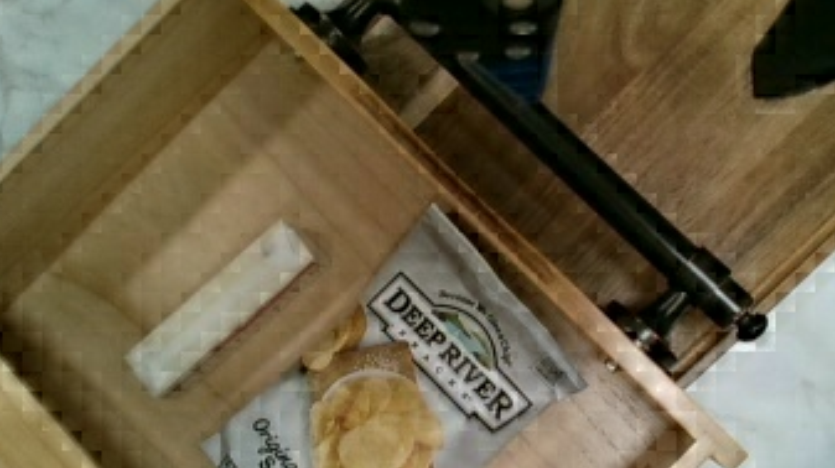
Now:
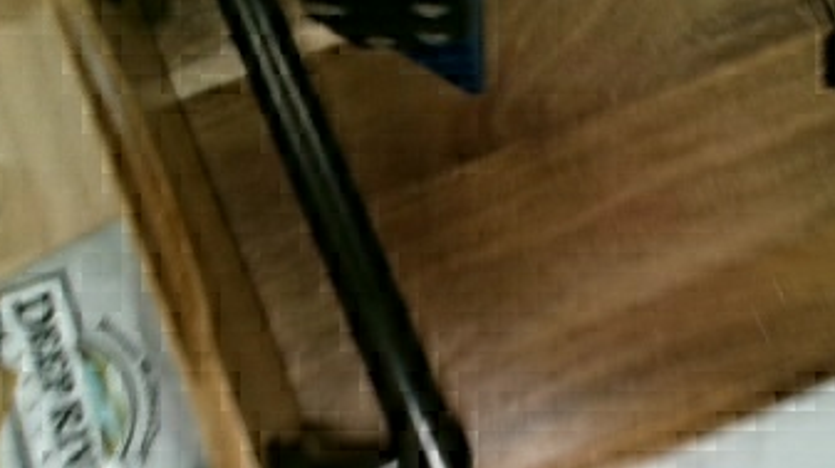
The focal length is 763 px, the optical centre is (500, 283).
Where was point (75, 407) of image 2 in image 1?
[452, 348]
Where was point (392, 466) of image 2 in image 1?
[677, 295]
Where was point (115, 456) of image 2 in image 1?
[492, 368]
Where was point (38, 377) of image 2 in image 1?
[421, 339]
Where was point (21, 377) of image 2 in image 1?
[410, 343]
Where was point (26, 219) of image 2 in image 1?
[351, 254]
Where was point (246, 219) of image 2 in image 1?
[486, 196]
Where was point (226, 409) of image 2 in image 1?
[571, 290]
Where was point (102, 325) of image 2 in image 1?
[442, 294]
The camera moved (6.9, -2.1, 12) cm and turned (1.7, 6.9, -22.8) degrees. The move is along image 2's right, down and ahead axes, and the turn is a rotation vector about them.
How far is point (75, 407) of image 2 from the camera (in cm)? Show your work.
Match in image 1: (452, 348)
Lens distortion: small
With the camera's turn undone = (452, 348) rotated by (-1.7, -6.9, 22.8) degrees = (334, 329)
Disparity in x = 334 - 75 = 259 px
Pixels from centre = 334 - 500 = -166 px
Depth = (focal length * move right - pixels from centre * move ahead) / disparity = (763 * 6.9 - (-166) * 12) / 259 = (5264.7 - (-1992)) / 259 = 7256.7 / 259 = 28.0 cm
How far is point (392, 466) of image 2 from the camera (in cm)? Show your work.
Match in image 1: (677, 295)
Lens distortion: small
With the camera's turn undone = (677, 295) rotated by (-1.7, -6.9, 22.8) degrees = (563, 365)
Disparity in x = 563 - 392 = 171 px
Pixels from centre = 563 - 500 = 63 px
Depth = (focal length * move right - pixels from centre * move ahead) / disparity = (763 * 6.9 - 63 * 12) / 171 = (5264.7 - 756) / 171 = 4508.7 / 171 = 26.4 cm
